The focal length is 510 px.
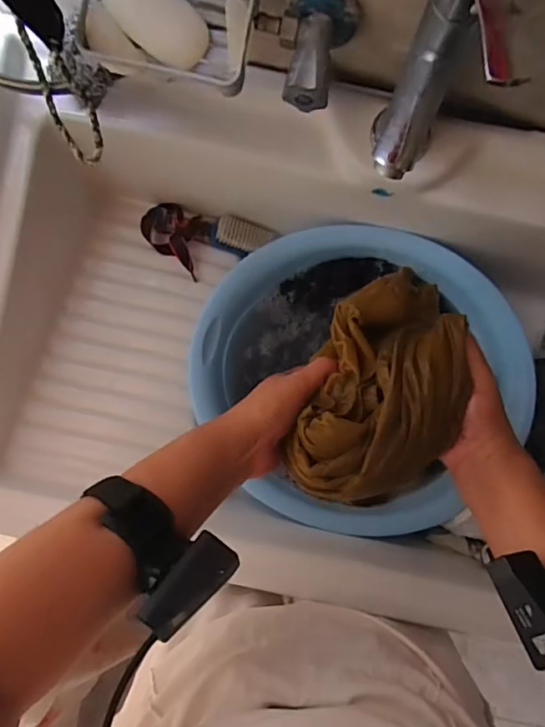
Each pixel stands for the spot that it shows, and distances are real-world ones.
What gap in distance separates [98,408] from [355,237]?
0.360m

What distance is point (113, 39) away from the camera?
0.428m

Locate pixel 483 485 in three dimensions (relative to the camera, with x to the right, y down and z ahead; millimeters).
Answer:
(169, 98, 392)

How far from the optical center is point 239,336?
63.1 cm

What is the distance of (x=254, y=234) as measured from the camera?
0.681 meters

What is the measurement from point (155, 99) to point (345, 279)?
27.2cm

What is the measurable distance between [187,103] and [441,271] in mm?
325

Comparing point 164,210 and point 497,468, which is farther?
point 164,210

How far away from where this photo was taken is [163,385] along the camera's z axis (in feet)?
2.033

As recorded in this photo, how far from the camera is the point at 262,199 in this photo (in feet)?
2.071

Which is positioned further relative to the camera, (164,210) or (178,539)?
(164,210)

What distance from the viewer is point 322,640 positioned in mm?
367

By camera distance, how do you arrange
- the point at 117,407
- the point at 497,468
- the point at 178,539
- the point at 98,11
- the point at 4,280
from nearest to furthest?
the point at 178,539, the point at 497,468, the point at 98,11, the point at 4,280, the point at 117,407

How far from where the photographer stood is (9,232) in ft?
1.799

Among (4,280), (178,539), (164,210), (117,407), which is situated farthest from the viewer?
(164,210)

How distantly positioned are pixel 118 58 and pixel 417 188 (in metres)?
0.290

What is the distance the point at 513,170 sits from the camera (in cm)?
52.6

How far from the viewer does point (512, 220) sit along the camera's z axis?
0.553 metres

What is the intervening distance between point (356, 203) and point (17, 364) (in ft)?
1.332

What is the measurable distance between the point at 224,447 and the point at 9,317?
32.2 cm

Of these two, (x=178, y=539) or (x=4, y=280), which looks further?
(x=4, y=280)

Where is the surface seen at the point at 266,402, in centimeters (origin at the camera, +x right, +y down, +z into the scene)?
(-0.4, 3.2, 39.1)

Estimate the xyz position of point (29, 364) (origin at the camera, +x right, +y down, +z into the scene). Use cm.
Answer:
(-27.0, 0.4, 57.7)
